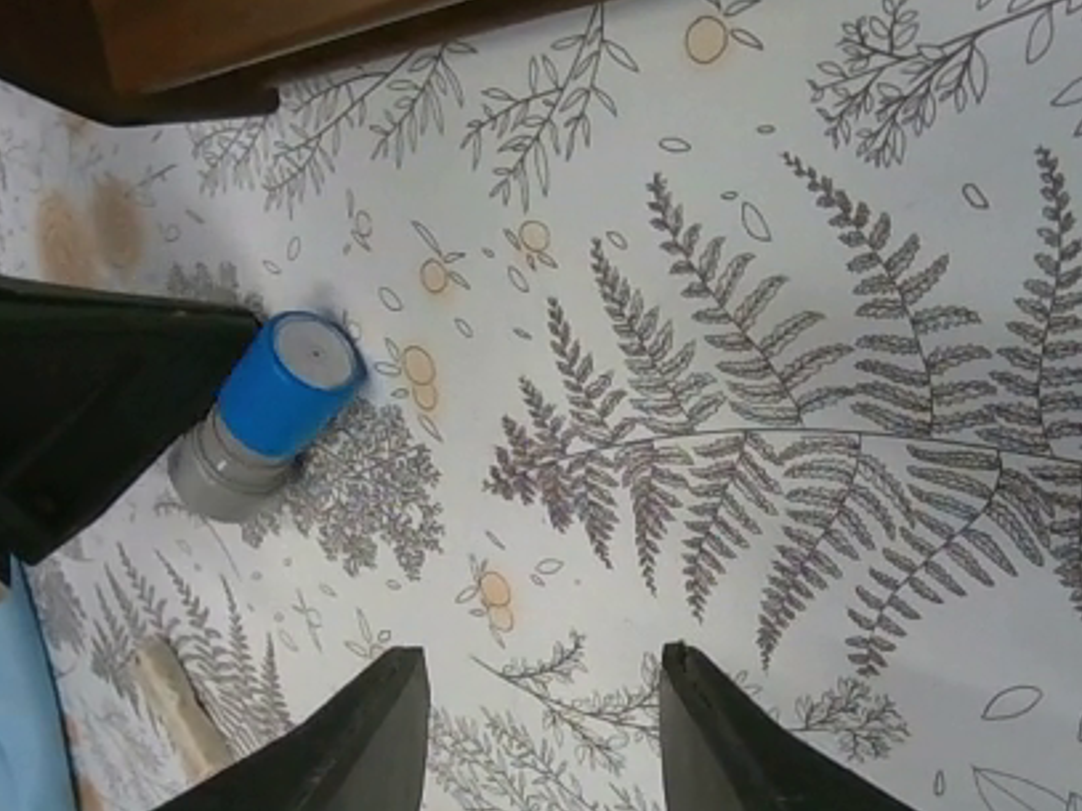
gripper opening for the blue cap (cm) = 3
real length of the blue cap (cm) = 4
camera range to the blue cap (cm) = 26
